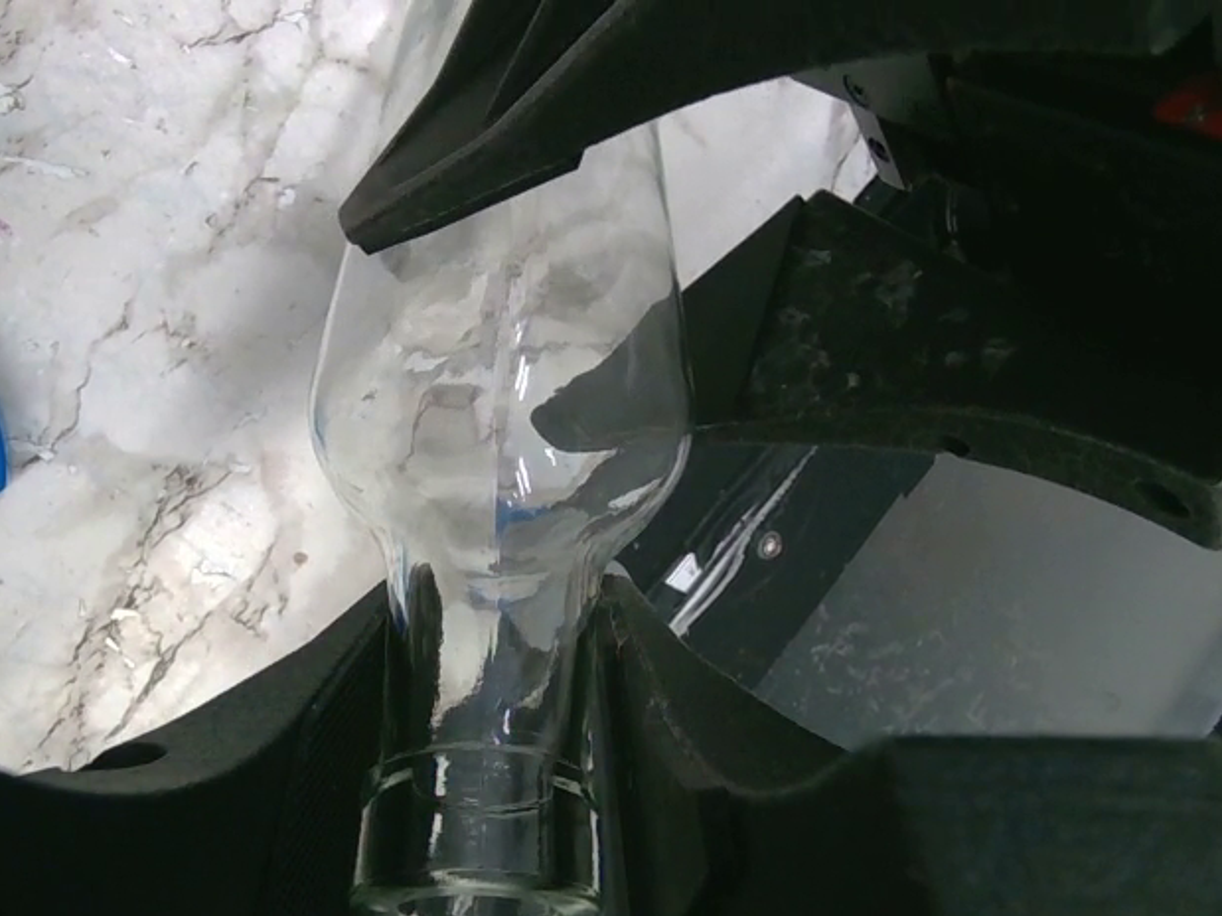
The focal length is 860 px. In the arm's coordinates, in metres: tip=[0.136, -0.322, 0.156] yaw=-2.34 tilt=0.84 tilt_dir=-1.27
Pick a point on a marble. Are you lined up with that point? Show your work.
Marble: at (76, 162)
Spot straight below the gripper: (307, 480)
Error right in the picture: about -0.059 m
Error up in the picture: about 0.092 m
Picture right, in the arm's axes = (cos(yaw), sin(yaw)) = (cos(-2.34), sin(-2.34)) = (-0.696, -0.718)
Picture up, in the arm's axes = (-sin(yaw), cos(yaw)) = (0.718, -0.696)
Move = error right * picture right + error up * picture up = -0.059 * (-0.696, -0.718) + 0.092 * (0.718, -0.696) = (0.107, -0.022) m
Target = tip + move = (0.136, -0.322) + (0.107, -0.022) = (0.243, -0.344) m
Length of the move = sqrt(0.107^2 + (-0.022)^2) = 0.109 m
Lined up (within 0.02 m)? 0.109 >= 0.02, so no
